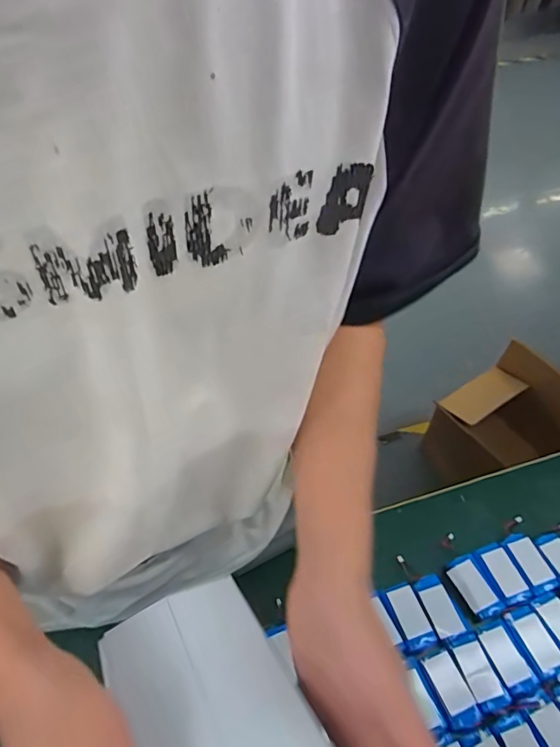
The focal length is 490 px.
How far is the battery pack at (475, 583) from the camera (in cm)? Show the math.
Edges: (455, 559), (493, 616)
Physical size ≈ 8.0 cm
Apparent size = sqrt((493 - 455)^2 + (616 - 559)^2) = 69 px
Depth = focal length * physical size / apparent size = 490 * 8.0 / 69 = 56.8 cm
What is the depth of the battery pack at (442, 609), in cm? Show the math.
Edges: (422, 577), (458, 640)
Physical size ≈ 8.2 cm
Apparent size = sqrt((458 - 422)^2 + (640 - 577)^2) = 73 px
Depth = focal length * physical size / apparent size = 490 * 8.2 / 73 = 55.0 cm
